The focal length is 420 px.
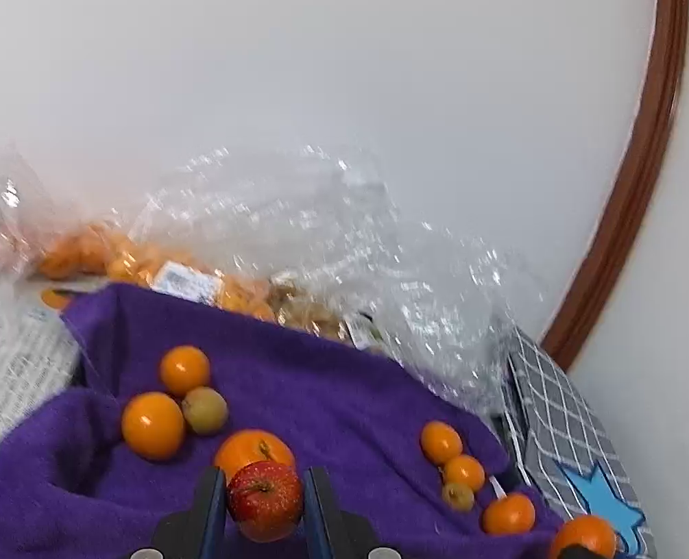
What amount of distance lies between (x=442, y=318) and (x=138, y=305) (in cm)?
30.1

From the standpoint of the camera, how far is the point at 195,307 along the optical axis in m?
0.309

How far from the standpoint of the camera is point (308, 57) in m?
0.442

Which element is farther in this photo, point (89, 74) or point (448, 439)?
point (89, 74)

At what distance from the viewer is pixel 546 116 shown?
57.6 cm

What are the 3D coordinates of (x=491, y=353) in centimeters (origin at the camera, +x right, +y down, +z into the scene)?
(16.0, 7.2, 43.3)

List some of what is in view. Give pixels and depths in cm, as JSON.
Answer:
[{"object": "purple towel", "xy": [325, 390], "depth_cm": 34.3}, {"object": "small red apple", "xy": [264, 501], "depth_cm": 9.4}]

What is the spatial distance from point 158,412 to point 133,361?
0.086 m

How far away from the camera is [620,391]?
59.8 centimetres

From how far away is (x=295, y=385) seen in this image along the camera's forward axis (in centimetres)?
33.1

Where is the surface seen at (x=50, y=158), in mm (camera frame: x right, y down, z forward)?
(-310, -154, 373)

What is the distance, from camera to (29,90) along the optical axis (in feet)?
1.105

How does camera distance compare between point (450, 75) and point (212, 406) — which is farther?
point (450, 75)

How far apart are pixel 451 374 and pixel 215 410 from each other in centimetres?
26.4

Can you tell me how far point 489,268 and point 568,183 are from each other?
15.81 inches

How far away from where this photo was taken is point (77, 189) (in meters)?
0.396

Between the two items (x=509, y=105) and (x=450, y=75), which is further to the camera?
(x=509, y=105)

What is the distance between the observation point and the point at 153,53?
380 mm
